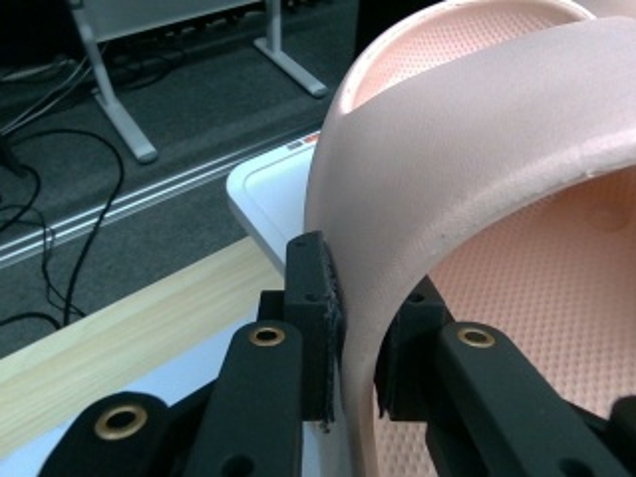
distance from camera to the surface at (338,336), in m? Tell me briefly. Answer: Estimated at 0.082 m.
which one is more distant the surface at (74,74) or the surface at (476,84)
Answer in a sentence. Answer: My answer is the surface at (74,74).
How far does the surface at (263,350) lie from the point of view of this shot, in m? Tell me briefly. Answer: Somewhere near 0.068 m.
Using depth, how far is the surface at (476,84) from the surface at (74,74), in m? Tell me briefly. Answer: About 1.989 m apart.
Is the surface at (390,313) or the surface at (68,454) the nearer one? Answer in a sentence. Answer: That's the surface at (68,454).
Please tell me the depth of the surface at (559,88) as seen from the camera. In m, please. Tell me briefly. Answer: About 0.076 m from the camera.
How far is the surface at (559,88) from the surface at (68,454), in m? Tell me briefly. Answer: About 0.093 m, straight-line.
